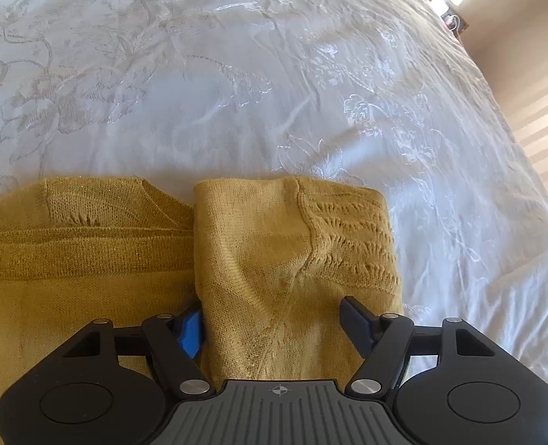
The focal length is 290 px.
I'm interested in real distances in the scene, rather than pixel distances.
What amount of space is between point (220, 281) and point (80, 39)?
7.78 inches

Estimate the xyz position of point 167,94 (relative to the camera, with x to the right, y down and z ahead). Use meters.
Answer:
(-0.066, -0.080, 0.161)

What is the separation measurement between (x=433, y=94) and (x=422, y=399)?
484 mm

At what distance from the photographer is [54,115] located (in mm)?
121

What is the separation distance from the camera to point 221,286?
12.3 centimetres

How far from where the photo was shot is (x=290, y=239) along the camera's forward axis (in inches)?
5.89

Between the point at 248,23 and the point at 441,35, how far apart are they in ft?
2.712

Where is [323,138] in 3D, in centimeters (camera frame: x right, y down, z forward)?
(3.7, -6.4, 21.1)

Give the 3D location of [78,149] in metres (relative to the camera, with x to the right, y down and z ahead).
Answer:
(-0.103, -0.040, 0.125)

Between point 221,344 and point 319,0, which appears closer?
point 221,344

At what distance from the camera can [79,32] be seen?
0.471 ft

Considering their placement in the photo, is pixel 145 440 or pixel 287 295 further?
pixel 287 295

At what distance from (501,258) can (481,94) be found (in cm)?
56.1

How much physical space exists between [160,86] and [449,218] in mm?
295

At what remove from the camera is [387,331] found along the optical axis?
87 millimetres

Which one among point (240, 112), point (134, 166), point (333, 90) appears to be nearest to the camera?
point (134, 166)

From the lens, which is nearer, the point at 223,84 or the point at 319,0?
the point at 223,84

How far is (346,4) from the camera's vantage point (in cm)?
38.7

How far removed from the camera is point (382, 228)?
0.172 meters

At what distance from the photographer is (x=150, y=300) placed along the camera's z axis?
12.2 cm

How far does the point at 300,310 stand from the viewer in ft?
0.458

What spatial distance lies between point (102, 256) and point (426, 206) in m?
0.266

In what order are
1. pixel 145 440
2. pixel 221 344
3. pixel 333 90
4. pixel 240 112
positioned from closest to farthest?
pixel 145 440, pixel 221 344, pixel 240 112, pixel 333 90
